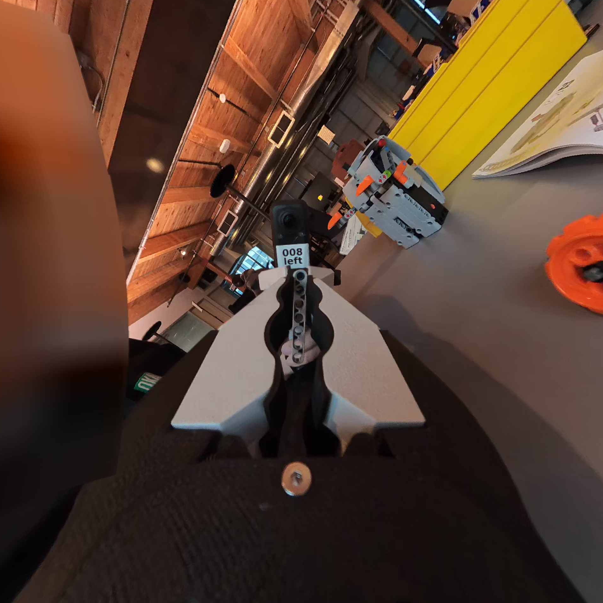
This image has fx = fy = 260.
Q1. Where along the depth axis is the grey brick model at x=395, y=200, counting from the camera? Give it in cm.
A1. Depth: 28.4cm.

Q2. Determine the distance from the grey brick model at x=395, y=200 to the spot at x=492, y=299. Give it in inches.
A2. Close to 6.6in.

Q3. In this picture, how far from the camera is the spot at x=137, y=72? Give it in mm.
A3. The spot at x=137, y=72 sits about 2376mm away.

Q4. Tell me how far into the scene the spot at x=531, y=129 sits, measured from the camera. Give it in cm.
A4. It's about 24.4cm away.

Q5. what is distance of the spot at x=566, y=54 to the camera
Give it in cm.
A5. 27.4cm, roughly.

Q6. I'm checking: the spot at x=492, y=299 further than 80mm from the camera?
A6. yes

